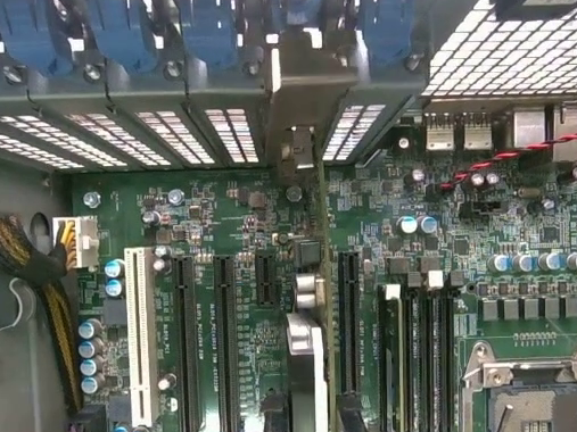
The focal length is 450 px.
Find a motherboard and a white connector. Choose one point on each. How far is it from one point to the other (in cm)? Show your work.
Motherboard: at (481, 292), depth ≈ 22.7 cm
White connector: at (138, 258), depth ≈ 21.1 cm
Offset in the image plane ≈ 17.0 cm
Depth offset = 22.7 − 21.1 = 1.6 cm
Distance = √(offset in the image plane² + depth offset²) = √(17.0² + 1.6²) = 17.1 cm
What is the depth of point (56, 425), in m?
0.214
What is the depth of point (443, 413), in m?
0.227
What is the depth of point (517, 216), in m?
0.226
